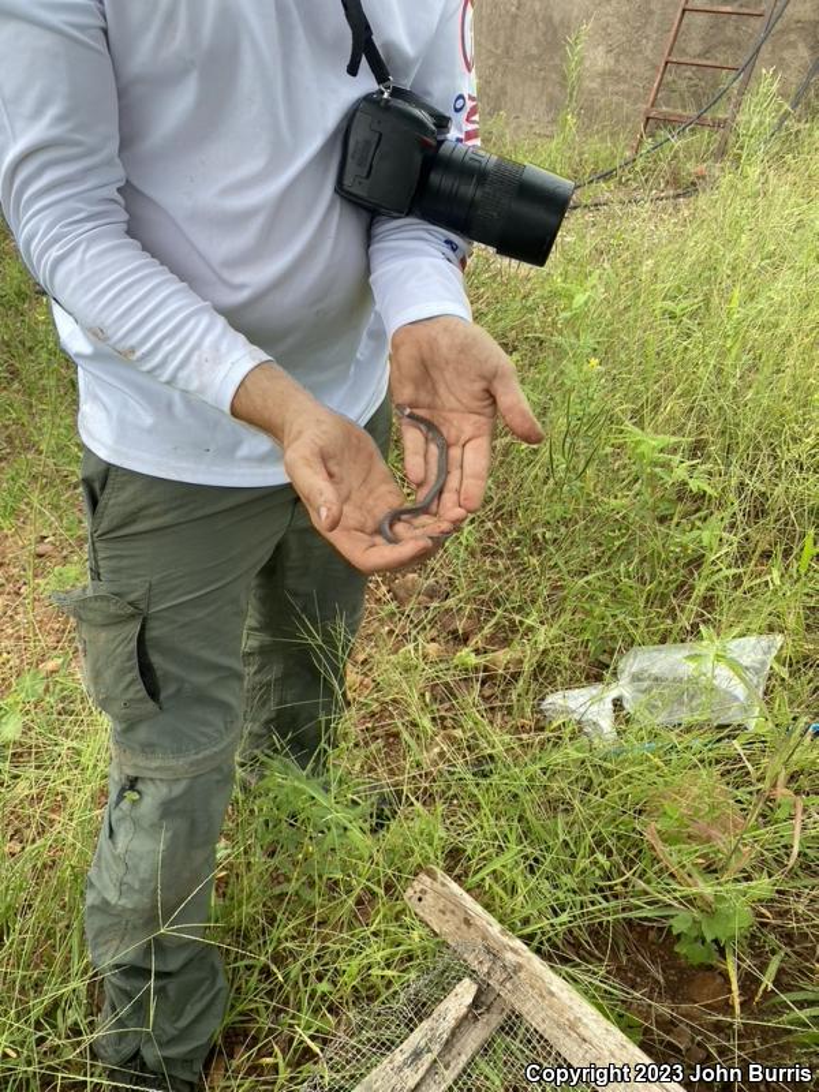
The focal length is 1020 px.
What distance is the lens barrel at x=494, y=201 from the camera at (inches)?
44.5
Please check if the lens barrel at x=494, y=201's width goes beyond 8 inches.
No.
